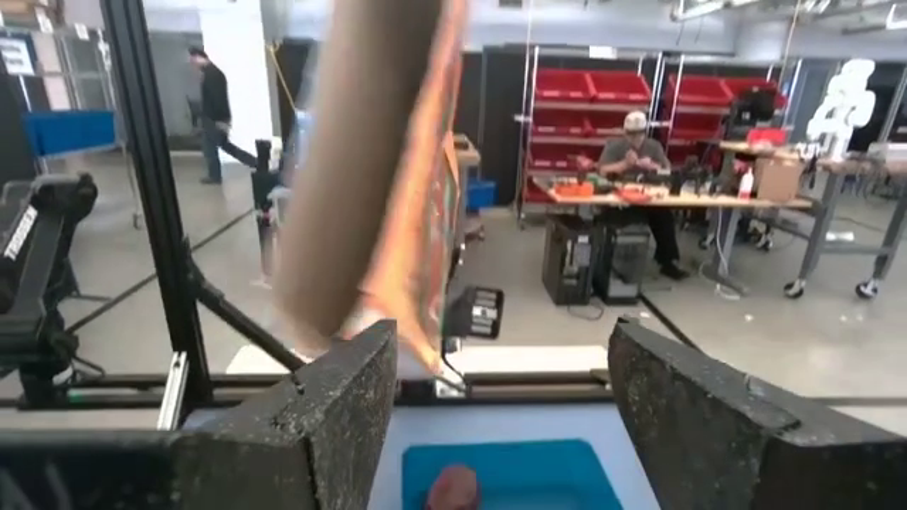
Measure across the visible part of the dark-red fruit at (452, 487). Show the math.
Real size ≈ 5.9 cm
Edges: (431, 487), (479, 487)
Apparent size = 479 − 431 = 48 px
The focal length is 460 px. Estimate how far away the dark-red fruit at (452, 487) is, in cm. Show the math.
Distance from the camera = focal length × real size / apparent size = 460 × 5.9 / 48 = 56.5 cm
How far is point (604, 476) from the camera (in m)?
0.559
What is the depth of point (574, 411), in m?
0.766
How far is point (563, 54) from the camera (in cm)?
450.9
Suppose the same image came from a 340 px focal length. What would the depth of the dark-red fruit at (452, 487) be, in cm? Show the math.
Distance from the camera = focal length × real size / apparent size = 340 × 5.9 / 48 = 41.8 cm
